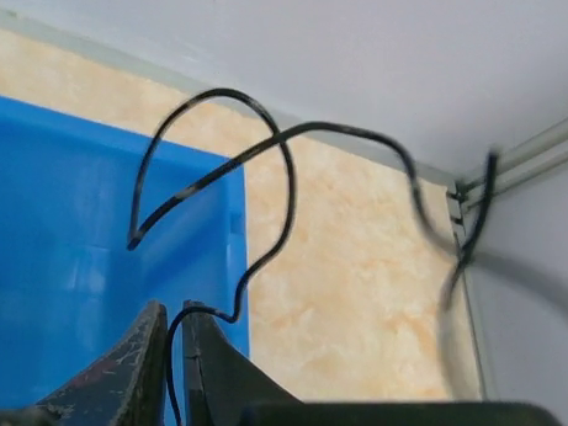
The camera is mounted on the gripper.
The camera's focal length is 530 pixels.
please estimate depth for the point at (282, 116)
Looks like 49.9 cm.
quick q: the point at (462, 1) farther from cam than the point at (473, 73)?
No
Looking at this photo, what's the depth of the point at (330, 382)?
Approximately 38.9 cm.
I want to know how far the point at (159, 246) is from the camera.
31.3 cm, roughly.
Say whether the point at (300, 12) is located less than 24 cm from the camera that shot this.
No
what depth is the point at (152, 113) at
Maybe 39.9 cm.
